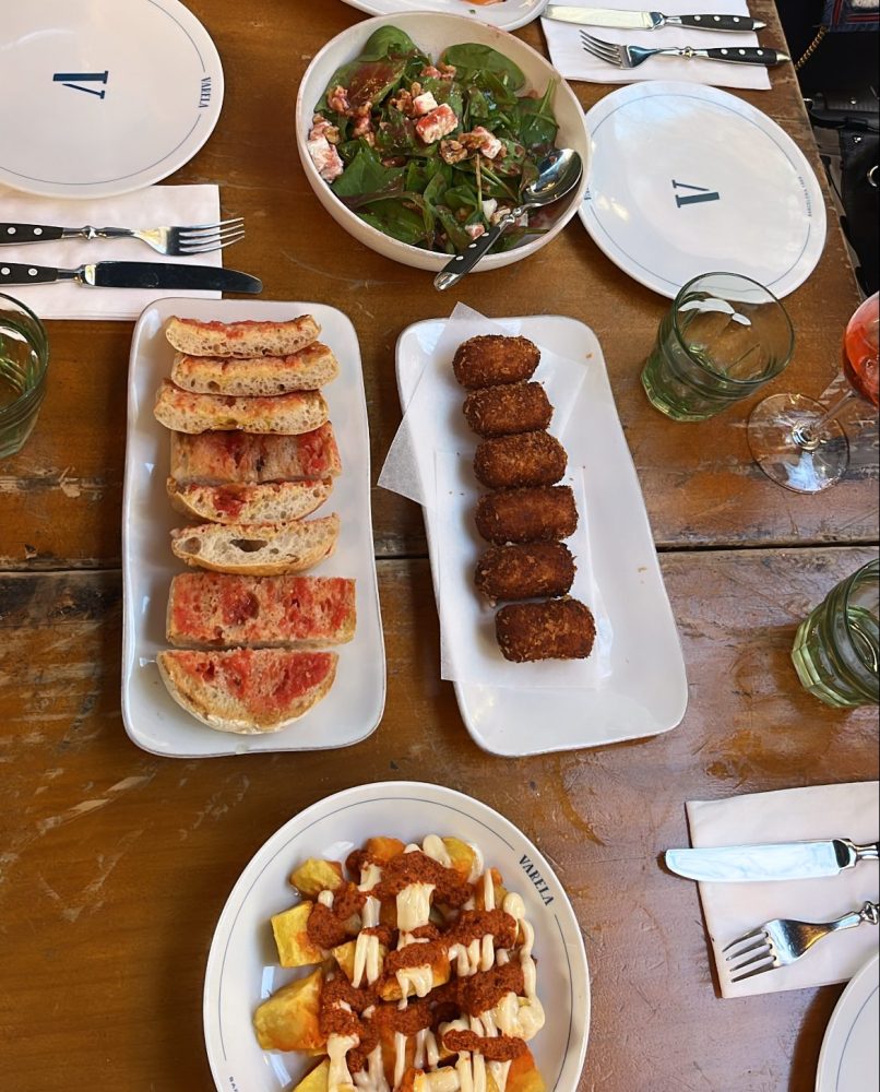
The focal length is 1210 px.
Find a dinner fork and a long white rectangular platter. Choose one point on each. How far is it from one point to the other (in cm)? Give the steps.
Dinner fork: pixel (677, 50), depth ≈ 115.0 cm
Long white rectangular platter: pixel (162, 565), depth ≈ 85.7 cm
Difference in the image plane ≈ 64.3 cm
Depth difference = 115.0 − 85.7 = 29.3 cm
Distance = √(difference in the image plane² + depth difference²) = √(64.3² + 29.3²) = 70.7 cm
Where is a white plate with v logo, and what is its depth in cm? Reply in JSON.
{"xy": [700, 189], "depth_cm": 109.9}
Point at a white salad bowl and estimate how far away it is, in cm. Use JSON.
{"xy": [433, 45], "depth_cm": 104.0}
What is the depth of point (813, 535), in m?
1.007
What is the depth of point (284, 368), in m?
0.894
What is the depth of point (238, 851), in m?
0.826
